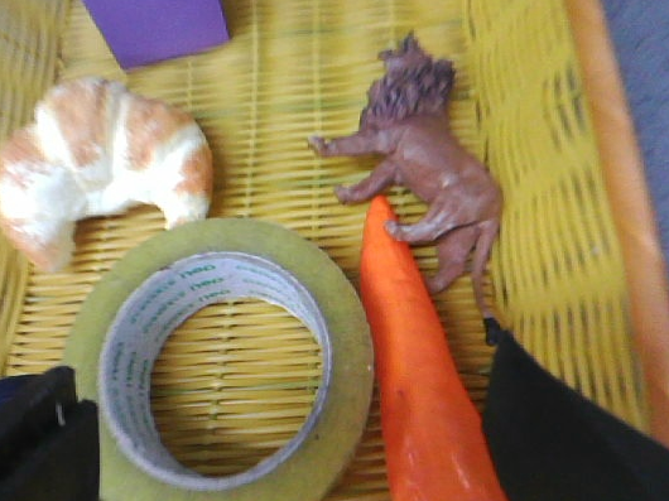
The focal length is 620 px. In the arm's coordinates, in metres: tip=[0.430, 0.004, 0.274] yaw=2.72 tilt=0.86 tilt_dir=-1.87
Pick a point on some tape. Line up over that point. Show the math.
Tape: pixel (197, 264)
Going straight down, the gripper lands at: (332, 476)
Offset right in the picture ~ -0.047 m
Offset up in the picture ~ 0.079 m
Picture right, in the arm's axes = (cos(yaw), sin(yaw)) = (cos(2.72), sin(2.72)) = (-0.912, 0.409)
Picture up, in the arm's axes = (-sin(yaw), cos(yaw)) = (-0.409, -0.912)
Move = offset right * picture right + offset up * picture up = -0.047 * (-0.912, 0.409) + 0.079 * (-0.409, -0.912) = (0.011, -0.091) m
Target = tip + move = (0.430, 0.004) + (0.011, -0.091) = (0.441, -0.087) m
Length of the move = sqrt(0.011**2 + (-0.091)**2) = 0.092 m
Lined up already (within 0.02 m)? 0.092 >= 0.02, so no
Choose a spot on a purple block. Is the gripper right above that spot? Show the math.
Purple block: pixel (153, 4)
Going straight down, the gripper lands at: (332, 476)
Offset right in the picture ~ -0.069 m
Offset up in the picture ~ 0.206 m
Picture right, in the arm's axes = (cos(yaw), sin(yaw)) = (cos(2.72), sin(2.72)) = (-0.912, 0.409)
Picture up, in the arm's axes = (-sin(yaw), cos(yaw)) = (-0.409, -0.912)
Move = offset right * picture right + offset up * picture up = -0.069 * (-0.912, 0.409) + 0.206 * (-0.409, -0.912) = (-0.021, -0.216) m
Target = tip + move = (0.430, 0.004) + (-0.021, -0.216) = (0.409, -0.212) m
Length of the move = sqrt((-0.021)**2 + (-0.216)**2) = 0.217 m
Lined up (within 0.02 m)? 0.217 >= 0.02, so no
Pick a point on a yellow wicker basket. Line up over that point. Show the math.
Yellow wicker basket: pixel (1, 27)
Going straight down, the gripper lands at: (332, 476)
Offset right in the picture ~ -0.151 m
Offset up in the picture ~ 0.215 m
Picture right, in the arm's axes = (cos(yaw), sin(yaw)) = (cos(2.72), sin(2.72)) = (-0.912, 0.409)
Picture up, in the arm's axes = (-sin(yaw), cos(yaw)) = (-0.409, -0.912)
Move = offset right * picture right + offset up * picture up = -0.151 * (-0.912, 0.409) + 0.215 * (-0.409, -0.912) = (0.050, -0.258) m
Target = tip + move = (0.430, 0.004) + (0.050, -0.258) = (0.480, -0.254) m
Length of the move = sqrt(0.050**2 + (-0.258)**2) = 0.263 m
Lined up already (within 0.02 m)? 0.263 >= 0.02, so no
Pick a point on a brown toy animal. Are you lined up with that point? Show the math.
Brown toy animal: pixel (405, 119)
Going straight down, the gripper lands at: (332, 476)
Offset right in the picture ~ 0.039 m
Offset up in the picture ~ 0.142 m
Picture right, in the arm's axes = (cos(yaw), sin(yaw)) = (cos(2.72), sin(2.72)) = (-0.912, 0.409)
Picture up, in the arm's axes = (-sin(yaw), cos(yaw)) = (-0.409, -0.912)
Move = offset right * picture right + offset up * picture up = 0.039 * (-0.912, 0.409) + 0.142 * (-0.409, -0.912) = (-0.094, -0.114) m
Target = tip + move = (0.430, 0.004) + (-0.094, -0.114) = (0.336, -0.110) m
Length of the move = sqrt((-0.094)**2 + (-0.114)**2) = 0.148 m
Lined up (within 0.02 m)? 0.148 >= 0.02, so no
